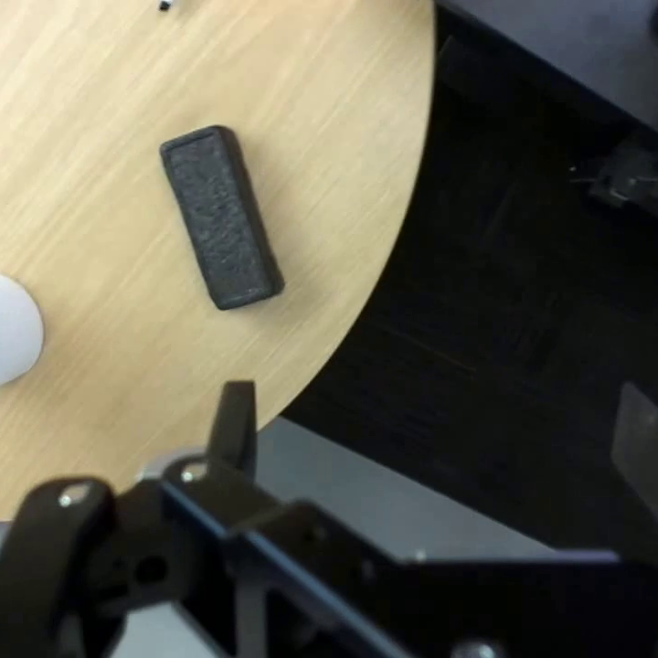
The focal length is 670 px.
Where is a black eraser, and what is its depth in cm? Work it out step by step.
Position in the image: (203, 153)
Edges: (193, 132), (250, 303)
Span in the image = sqrt((250 - 193)^2 + (303 - 132)^2) = 180 px
True span ≈ 12.2 cm
Depth = focal length * true span / span in the image = 670 * 12.2 / 180 = 45.4 cm
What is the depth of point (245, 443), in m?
0.130
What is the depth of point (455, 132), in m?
1.233
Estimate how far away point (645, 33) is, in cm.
35.6
